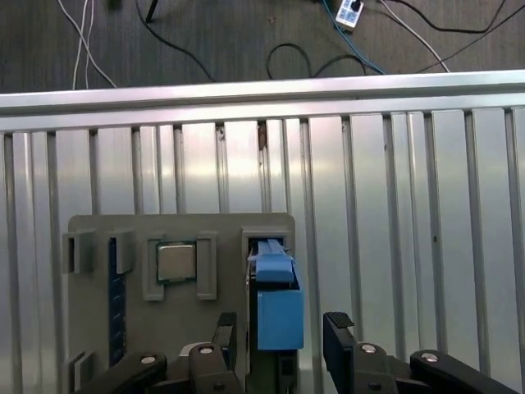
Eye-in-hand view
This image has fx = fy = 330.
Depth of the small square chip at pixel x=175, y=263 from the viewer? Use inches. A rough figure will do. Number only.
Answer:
11
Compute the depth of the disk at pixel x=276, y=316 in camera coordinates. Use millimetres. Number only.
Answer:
146
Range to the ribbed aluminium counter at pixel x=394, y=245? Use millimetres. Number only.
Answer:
310
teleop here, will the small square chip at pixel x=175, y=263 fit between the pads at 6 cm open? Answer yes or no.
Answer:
Yes
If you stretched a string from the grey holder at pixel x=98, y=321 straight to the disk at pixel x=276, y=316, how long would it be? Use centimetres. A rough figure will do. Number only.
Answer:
22
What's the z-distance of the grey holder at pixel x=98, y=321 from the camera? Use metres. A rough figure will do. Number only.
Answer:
0.29
